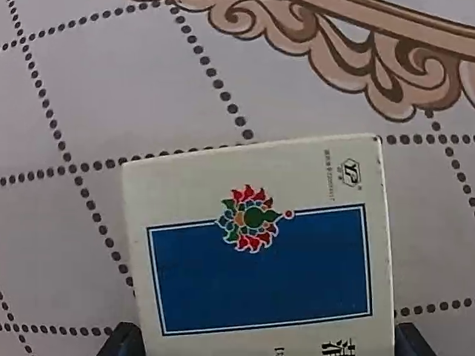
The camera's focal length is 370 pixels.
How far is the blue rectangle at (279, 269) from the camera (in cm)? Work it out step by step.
Real size ≈ 5.6 cm
Endpoints: (154, 283), (369, 260)
Size in pixels = √((369 − 154)² + (283 − 260)²) = 216 px
Distance from the camera = focal length × real size / size in pixels = 370 × 5.6 / 216 = 9.6 cm
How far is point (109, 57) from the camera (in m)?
0.110
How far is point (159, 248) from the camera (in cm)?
9.3
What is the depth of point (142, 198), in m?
0.093
